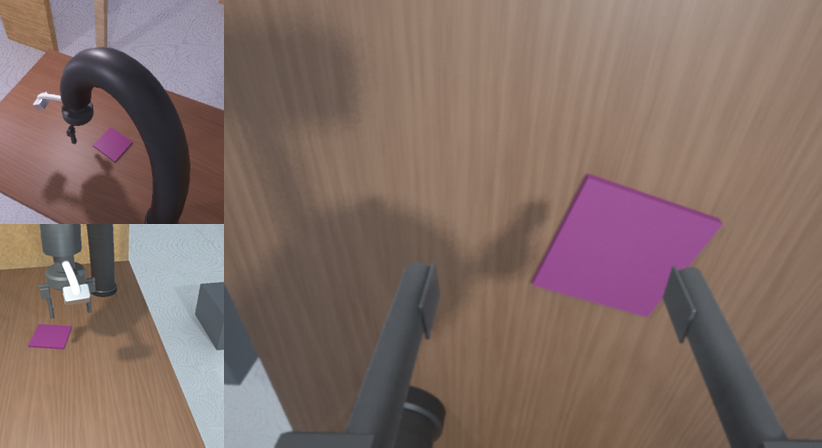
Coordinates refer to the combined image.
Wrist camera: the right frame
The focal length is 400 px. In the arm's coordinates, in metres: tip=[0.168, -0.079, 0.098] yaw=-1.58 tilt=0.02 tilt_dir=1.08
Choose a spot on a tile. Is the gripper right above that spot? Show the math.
Tile: at (621, 246)
Where the gripper would land: (544, 134)
Gap right in the picture ~ 0.055 m
Gap up in the picture ~ -0.075 m
Picture right, in the arm's axes = (cos(yaw), sin(yaw)) = (cos(-1.58), sin(-1.58)) = (-0.009, -1.000)
Picture up, in the arm's axes = (-sin(yaw), cos(yaw)) = (1.000, -0.009)
Move = gap right * picture right + gap up * picture up = 0.055 * (-0.009, -1.000) + (-0.075) * (1.000, -0.009) = (-0.075, -0.054) m
Goal = tip + move = (0.168, -0.079) + (-0.075, -0.054) = (0.093, -0.133) m
Length of the move = sqrt((-0.075)**2 + (-0.054)**2) = 0.092 m
Lined up (within 0.02 m)? 0.092 >= 0.02, so no
